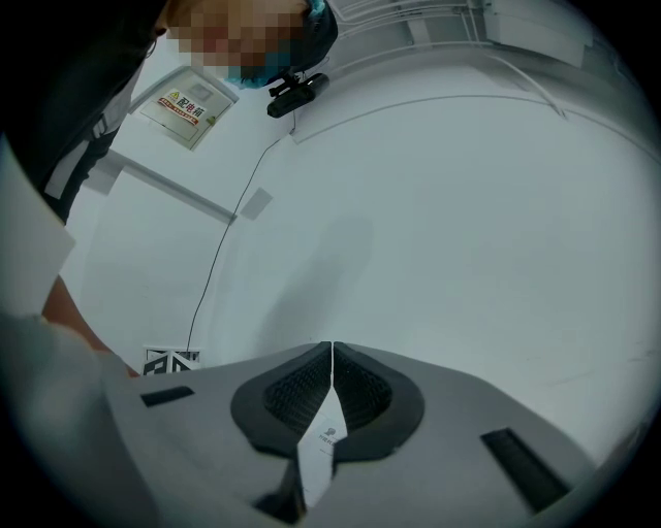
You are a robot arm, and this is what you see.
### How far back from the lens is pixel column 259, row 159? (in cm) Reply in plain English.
In this image, the depth of pixel column 259, row 159 is roughly 86.6 centimetres.

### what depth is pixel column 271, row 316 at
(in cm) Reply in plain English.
Measured from the camera, pixel column 271, row 316 is 59.7 centimetres away.

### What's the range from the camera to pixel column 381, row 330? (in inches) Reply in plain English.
In this image, the depth of pixel column 381, row 330 is roughly 15.4 inches.

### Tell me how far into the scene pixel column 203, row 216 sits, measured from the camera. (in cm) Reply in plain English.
Pixel column 203, row 216 is at a depth of 69.2 centimetres.

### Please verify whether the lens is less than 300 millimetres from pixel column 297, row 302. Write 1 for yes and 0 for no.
0

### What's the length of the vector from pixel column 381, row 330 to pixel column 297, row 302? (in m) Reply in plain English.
The straight-line distance between pixel column 381, row 330 and pixel column 297, row 302 is 0.305 metres.

